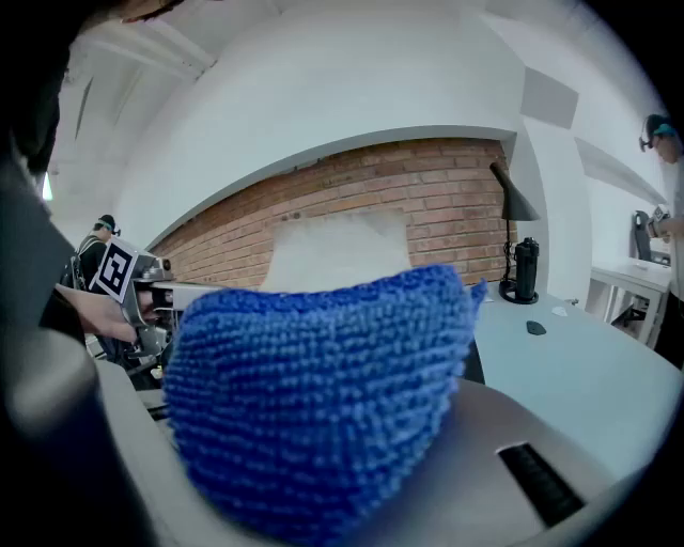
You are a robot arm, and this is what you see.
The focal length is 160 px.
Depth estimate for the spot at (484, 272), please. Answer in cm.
61.3 centimetres
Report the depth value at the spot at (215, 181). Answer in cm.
65.1 centimetres
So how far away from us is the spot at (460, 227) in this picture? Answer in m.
0.603 metres
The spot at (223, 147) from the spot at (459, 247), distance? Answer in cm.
126.1 centimetres
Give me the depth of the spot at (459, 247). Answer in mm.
621 millimetres
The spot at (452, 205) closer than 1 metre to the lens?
yes
